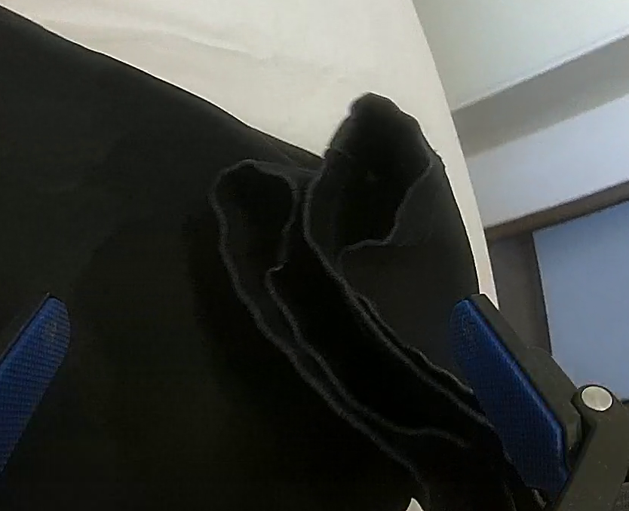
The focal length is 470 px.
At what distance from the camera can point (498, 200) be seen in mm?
1514

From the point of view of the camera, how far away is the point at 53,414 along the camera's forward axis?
4.80 inches

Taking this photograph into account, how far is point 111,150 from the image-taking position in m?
0.15

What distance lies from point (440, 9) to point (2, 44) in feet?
4.20

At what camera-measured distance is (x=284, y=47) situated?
260mm

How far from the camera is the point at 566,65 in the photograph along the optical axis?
39.23 inches

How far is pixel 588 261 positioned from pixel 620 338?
0.36 metres

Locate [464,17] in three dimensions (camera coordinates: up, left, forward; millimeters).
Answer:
(623, -425, 1109)

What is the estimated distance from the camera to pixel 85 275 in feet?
0.46

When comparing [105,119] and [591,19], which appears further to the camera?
[591,19]

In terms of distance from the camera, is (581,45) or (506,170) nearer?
(581,45)

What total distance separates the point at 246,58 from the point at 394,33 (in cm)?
23.3

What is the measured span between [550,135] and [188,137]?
147.6 cm

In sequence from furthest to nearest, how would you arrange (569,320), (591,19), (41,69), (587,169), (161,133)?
(569,320) → (587,169) → (591,19) → (161,133) → (41,69)

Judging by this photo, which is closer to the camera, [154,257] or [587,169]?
[154,257]

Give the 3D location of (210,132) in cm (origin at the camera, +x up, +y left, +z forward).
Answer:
(5.0, 4.2, 18.4)

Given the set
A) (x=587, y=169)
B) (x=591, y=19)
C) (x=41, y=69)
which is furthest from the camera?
(x=587, y=169)

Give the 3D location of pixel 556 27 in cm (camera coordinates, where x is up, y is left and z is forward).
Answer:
(53.8, -63.2, 96.9)

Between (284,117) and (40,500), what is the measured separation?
0.692 ft

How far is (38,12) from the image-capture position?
0.464 feet

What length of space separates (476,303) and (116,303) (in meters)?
0.11

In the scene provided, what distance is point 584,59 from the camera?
96.8cm

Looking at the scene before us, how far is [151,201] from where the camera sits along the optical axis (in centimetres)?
16.2
